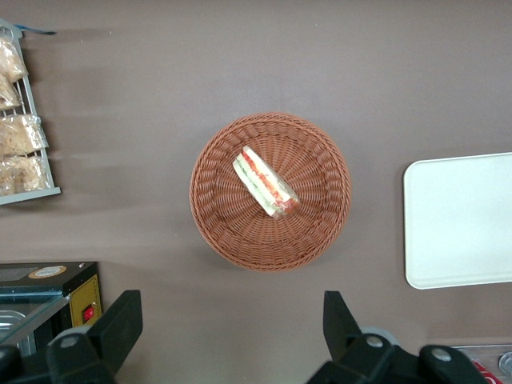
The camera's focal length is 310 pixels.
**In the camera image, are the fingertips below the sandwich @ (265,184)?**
yes

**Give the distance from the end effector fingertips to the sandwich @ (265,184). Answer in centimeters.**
36.3

